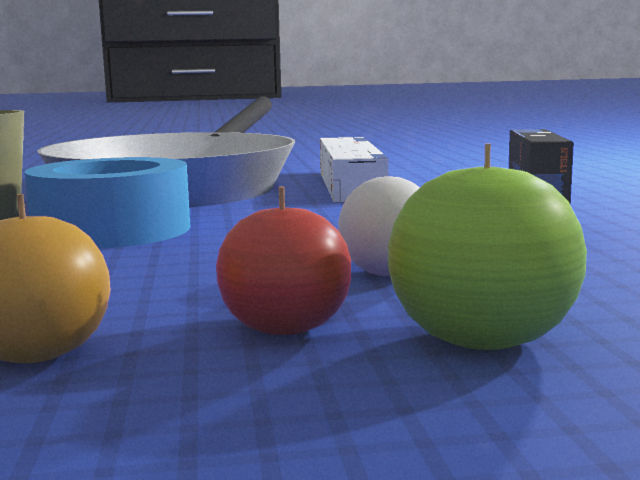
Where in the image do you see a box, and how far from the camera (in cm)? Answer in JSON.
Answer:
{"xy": [349, 165], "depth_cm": 67.8}

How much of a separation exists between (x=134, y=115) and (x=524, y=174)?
161.8cm

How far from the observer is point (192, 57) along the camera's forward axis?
242.5 centimetres

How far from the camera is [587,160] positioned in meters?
0.920

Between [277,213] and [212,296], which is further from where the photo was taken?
[212,296]

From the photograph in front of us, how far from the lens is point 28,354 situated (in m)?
0.316

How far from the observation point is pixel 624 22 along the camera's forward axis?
3638 mm

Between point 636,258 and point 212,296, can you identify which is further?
point 636,258

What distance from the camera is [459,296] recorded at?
30.5 cm

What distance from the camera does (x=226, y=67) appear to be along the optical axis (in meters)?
2.447

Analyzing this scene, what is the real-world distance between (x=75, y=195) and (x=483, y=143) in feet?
2.352

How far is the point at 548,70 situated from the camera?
11.928ft

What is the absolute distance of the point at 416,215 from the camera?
0.320 m

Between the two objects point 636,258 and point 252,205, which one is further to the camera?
point 252,205

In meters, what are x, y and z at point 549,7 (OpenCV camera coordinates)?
(1.035, -1.049, 3.572)

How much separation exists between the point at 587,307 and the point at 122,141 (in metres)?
0.587

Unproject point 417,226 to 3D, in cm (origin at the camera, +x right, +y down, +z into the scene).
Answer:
(3.9, -0.5, 31.7)

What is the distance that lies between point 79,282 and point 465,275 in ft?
0.500
